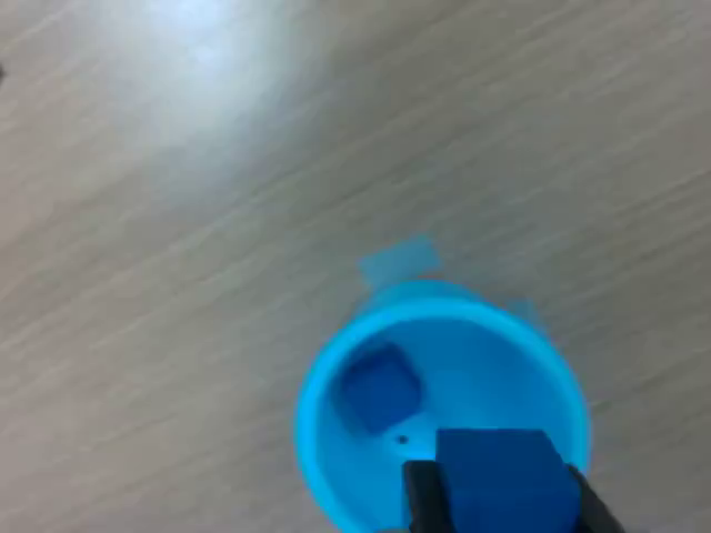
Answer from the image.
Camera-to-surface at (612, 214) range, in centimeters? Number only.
29.0
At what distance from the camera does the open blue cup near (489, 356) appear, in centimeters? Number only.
29.6
